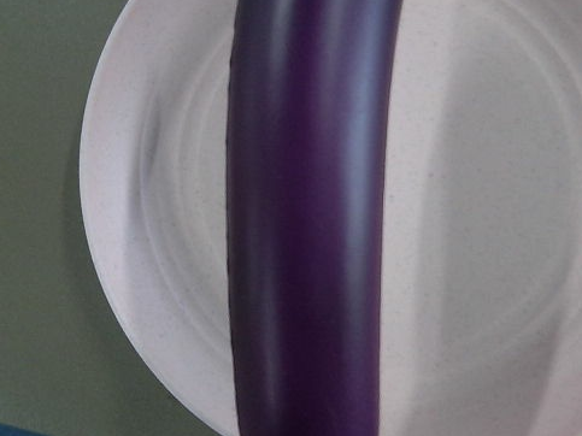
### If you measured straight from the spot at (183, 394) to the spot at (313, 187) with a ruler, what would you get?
13.9 centimeters.

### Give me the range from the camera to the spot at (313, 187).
9.9 centimeters.

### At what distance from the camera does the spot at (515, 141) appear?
21.9 centimeters.

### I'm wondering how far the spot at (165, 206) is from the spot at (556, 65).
16.4 centimeters.

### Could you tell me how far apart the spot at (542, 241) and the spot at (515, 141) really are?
4.0 centimeters.

